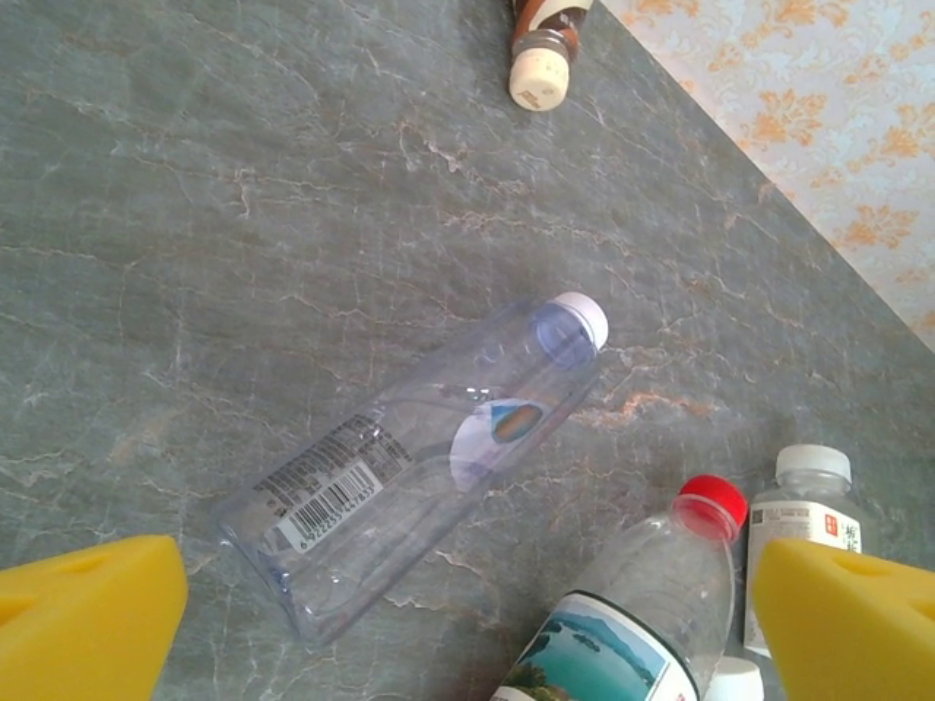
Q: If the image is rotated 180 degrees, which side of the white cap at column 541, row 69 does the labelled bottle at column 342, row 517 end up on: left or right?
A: Right
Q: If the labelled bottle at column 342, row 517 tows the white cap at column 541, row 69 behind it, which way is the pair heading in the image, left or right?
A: Left
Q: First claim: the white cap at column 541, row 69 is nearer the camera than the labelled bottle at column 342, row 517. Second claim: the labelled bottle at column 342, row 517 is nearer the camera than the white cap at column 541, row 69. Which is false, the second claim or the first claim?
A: The first claim
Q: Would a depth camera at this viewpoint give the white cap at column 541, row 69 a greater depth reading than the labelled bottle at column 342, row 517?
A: Yes
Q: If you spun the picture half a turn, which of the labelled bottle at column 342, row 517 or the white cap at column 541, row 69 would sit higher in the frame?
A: The labelled bottle
